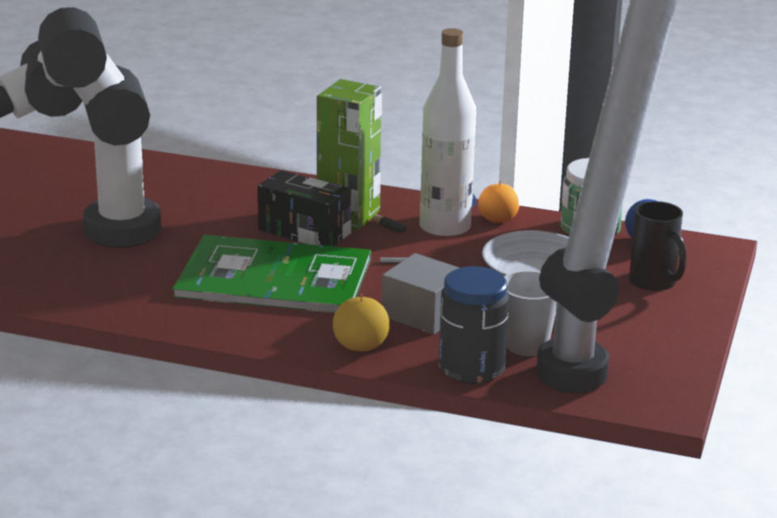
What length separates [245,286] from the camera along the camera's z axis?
7.761 ft

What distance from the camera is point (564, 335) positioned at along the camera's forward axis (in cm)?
214.6

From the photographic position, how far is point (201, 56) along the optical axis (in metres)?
5.703

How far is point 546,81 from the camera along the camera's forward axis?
3711mm

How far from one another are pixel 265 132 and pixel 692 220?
4.280ft

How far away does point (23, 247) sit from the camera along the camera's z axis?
8.148 feet

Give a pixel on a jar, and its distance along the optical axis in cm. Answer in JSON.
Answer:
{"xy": [473, 324], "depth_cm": 213.1}

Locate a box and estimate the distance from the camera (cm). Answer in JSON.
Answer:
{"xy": [303, 209], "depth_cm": 248.4}

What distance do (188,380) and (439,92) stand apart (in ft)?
5.341

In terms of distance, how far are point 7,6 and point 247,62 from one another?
101.4 centimetres

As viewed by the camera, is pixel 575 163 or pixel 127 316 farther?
pixel 575 163

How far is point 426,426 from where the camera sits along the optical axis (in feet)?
12.348

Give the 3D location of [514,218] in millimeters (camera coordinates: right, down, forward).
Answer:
(188, -60, 2594)

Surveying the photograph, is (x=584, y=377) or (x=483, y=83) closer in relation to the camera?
(x=584, y=377)

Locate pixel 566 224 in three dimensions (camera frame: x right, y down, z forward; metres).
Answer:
(0.261, -0.050, 2.537)

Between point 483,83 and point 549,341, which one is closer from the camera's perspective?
point 549,341

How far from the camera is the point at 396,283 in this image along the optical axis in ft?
7.501

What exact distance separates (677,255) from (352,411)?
5.021 ft

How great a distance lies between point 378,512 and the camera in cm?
348.0
